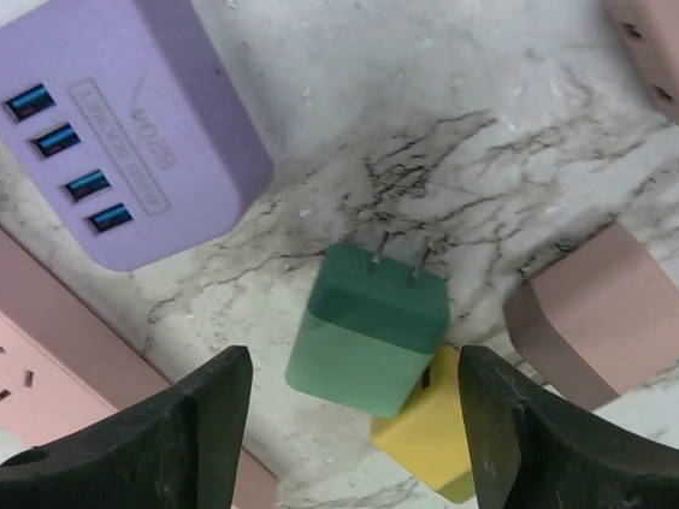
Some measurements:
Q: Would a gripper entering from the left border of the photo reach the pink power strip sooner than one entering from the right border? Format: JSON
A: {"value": "yes"}
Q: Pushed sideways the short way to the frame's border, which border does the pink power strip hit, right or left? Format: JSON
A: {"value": "left"}
